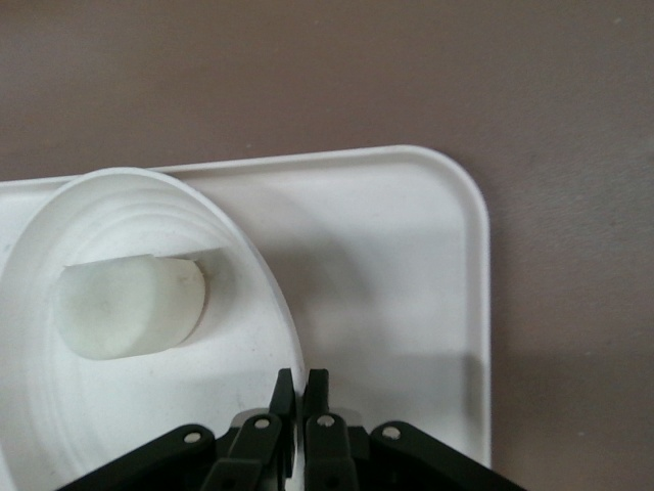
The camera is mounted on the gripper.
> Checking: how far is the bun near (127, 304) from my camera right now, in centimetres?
15.5 cm
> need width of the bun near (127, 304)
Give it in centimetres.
4.1 cm
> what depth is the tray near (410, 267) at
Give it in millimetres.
169 mm
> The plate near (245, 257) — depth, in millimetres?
183 mm
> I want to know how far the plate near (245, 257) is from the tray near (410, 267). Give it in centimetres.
7.4 cm
